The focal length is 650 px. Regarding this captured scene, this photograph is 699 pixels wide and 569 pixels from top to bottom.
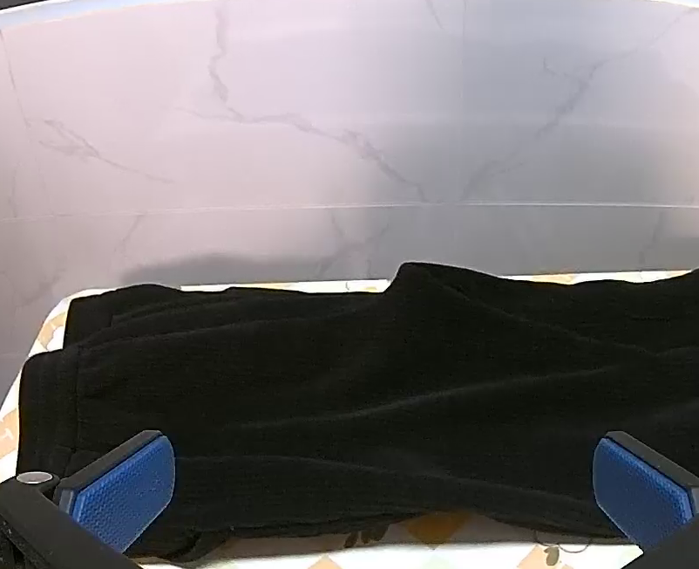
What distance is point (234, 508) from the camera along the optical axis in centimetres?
41.9

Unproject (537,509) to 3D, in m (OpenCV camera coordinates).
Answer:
(0.127, 0.156, 0.422)

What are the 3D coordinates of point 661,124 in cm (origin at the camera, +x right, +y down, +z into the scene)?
(38.7, -19.9, 73.6)

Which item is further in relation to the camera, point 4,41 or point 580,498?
point 4,41

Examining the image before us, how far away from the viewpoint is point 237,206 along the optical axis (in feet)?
2.878

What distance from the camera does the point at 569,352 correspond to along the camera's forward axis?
527 mm

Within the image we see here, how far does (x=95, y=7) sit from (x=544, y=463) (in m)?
0.708

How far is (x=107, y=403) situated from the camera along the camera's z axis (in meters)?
0.495

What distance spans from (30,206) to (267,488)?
0.685 meters

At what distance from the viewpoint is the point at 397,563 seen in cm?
42.1

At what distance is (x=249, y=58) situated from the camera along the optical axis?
0.742 m

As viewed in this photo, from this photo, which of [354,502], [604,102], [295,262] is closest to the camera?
[354,502]

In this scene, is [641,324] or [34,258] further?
[34,258]

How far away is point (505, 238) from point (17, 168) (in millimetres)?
703

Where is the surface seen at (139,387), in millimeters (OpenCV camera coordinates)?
(-170, 83, 505)

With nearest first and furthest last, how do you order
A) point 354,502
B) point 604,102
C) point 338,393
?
point 354,502, point 338,393, point 604,102

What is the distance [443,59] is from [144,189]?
0.437 meters

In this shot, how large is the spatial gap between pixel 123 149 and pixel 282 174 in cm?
22.1

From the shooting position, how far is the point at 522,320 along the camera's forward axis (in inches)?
21.43

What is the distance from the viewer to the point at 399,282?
0.576 metres

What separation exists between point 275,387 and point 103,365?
0.143m

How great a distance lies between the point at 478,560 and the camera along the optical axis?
415 millimetres

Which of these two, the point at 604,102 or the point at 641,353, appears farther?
the point at 604,102
